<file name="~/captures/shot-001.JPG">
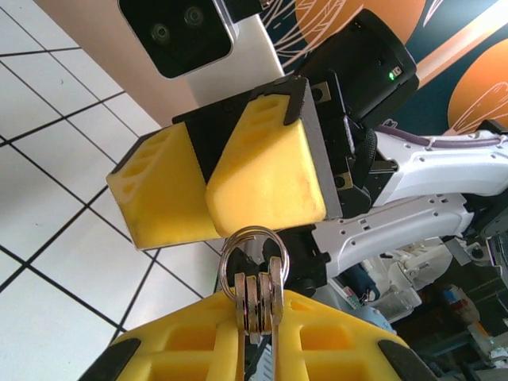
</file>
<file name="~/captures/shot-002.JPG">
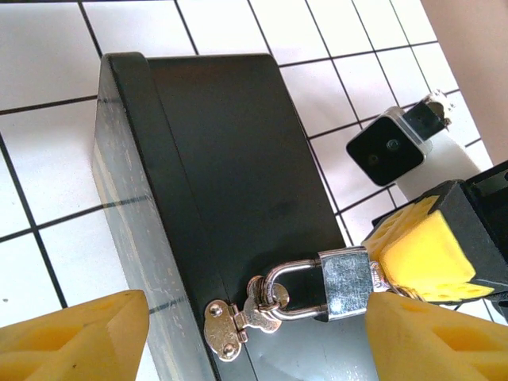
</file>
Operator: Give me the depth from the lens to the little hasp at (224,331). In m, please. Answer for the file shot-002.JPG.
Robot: 0.118
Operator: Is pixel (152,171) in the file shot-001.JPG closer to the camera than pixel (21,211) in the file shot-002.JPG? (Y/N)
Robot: Y
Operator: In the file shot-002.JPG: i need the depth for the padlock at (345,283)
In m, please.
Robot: 0.136
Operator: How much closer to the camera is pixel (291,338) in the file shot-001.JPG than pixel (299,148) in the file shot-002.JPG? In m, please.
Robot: 0.094
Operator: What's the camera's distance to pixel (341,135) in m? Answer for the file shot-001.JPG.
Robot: 0.151
